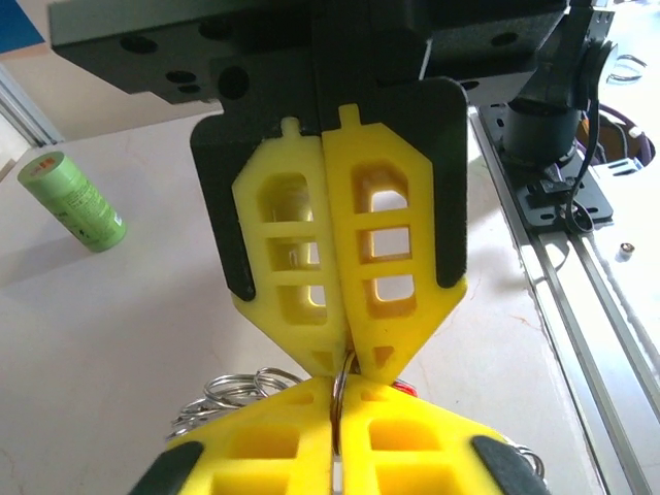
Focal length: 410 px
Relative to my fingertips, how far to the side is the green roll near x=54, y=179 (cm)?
Left: 27.3 cm
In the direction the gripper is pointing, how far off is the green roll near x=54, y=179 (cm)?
~30.9 cm
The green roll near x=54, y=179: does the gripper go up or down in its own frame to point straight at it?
Down
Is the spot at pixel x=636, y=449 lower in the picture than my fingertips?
Yes
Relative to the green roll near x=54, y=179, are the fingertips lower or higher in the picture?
Lower
